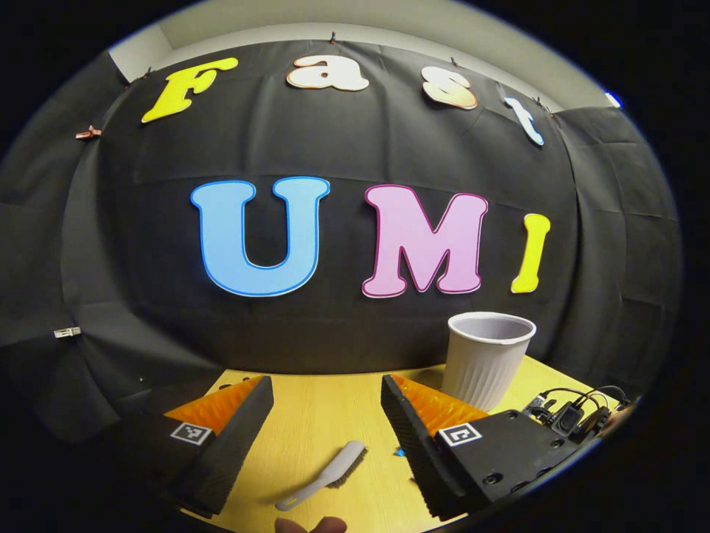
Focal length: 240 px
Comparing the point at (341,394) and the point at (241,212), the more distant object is the point at (341,394).
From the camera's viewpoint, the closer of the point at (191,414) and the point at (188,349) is the point at (191,414).
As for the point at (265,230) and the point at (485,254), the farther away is the point at (485,254).
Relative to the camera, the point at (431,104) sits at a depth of 50.5 centimeters.
